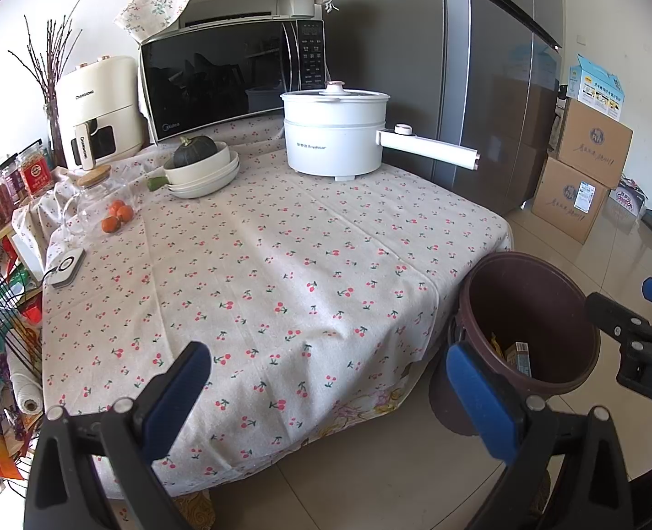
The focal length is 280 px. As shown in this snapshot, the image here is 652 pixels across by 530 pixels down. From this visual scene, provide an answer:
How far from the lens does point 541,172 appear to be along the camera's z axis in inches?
39.24

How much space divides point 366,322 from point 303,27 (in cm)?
68.1

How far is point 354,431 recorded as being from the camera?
0.469 meters

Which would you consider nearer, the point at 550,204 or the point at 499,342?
the point at 499,342

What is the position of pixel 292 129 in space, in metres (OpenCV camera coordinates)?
(-0.068, -0.275, 0.523)

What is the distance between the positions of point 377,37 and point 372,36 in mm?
20

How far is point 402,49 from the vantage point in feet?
1.824

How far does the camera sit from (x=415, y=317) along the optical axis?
30.0cm

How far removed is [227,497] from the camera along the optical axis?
14.18 inches

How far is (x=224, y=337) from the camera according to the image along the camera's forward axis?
282mm

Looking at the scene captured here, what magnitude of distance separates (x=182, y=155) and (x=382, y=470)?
0.728 m

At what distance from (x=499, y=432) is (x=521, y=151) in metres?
1.076

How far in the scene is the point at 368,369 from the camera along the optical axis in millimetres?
298

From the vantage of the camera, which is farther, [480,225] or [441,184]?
[441,184]

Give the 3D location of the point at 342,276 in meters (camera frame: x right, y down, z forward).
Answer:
(0.019, 0.014, 0.332)

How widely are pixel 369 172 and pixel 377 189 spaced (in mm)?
89

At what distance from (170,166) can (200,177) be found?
0.343 ft

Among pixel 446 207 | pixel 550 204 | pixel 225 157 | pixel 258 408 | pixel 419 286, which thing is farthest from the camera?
pixel 550 204

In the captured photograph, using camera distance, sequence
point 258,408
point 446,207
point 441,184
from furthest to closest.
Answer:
1. point 441,184
2. point 446,207
3. point 258,408

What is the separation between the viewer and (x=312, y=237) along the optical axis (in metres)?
0.401

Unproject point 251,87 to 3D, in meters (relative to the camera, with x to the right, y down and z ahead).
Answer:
(-0.180, -0.427, 0.562)

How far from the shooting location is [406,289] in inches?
12.28
